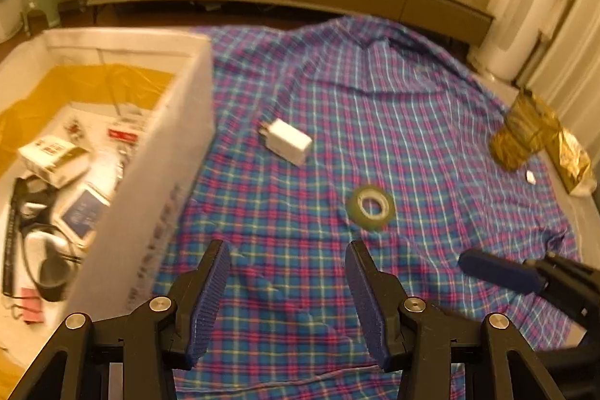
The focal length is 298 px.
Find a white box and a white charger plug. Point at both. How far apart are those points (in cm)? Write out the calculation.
White box: pixel (173, 159), depth ≈ 20.2 cm
White charger plug: pixel (285, 139), depth ≈ 29.5 cm
Difference in the image plane ≈ 8.4 cm
Depth difference = 29.5 - 20.2 = 9.3 cm
Total distance = sqrt(difference in the image plane^2 + depth difference^2) = sqrt(8.4^2 + 9.3^2) = 12.5 cm
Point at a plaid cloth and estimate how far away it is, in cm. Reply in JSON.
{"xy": [385, 120], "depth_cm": 37.7}
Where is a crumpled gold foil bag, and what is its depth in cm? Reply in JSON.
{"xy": [534, 139], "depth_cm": 30.1}
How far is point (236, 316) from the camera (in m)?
0.21
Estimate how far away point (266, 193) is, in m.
0.28
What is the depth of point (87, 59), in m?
0.25
